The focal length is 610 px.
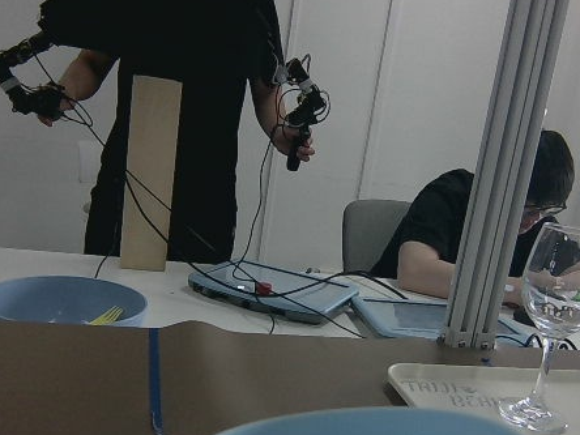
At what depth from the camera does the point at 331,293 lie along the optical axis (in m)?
1.198

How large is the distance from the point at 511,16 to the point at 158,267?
0.847m

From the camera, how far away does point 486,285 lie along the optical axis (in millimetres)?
757

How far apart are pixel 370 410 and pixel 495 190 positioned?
23.53 inches

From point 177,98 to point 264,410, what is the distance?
0.827m

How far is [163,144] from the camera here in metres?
1.240

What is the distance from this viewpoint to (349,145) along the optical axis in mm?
2681

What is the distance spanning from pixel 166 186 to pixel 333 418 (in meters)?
1.106

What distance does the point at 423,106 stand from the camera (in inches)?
107.16

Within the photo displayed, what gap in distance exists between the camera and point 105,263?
4.216 ft

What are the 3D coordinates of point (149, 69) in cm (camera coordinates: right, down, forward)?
(-27.5, -28.9, 122.5)

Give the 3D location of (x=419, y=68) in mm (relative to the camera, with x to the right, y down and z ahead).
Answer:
(568, -648, 2683)

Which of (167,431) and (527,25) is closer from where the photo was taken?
(167,431)

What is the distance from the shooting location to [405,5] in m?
2.609

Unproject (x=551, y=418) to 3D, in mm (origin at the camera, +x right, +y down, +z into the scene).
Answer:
(266, 204, 597)

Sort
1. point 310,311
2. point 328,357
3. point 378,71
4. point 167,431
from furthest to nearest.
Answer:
point 378,71 → point 310,311 → point 328,357 → point 167,431

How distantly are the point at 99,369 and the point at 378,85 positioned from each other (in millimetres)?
2263

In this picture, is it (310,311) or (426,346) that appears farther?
(310,311)

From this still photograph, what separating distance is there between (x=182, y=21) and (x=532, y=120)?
28.90 inches

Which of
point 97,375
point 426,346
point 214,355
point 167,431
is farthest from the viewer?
point 426,346

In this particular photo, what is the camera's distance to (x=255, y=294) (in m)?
1.114

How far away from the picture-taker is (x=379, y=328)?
40.99 inches

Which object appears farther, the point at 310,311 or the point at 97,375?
the point at 310,311
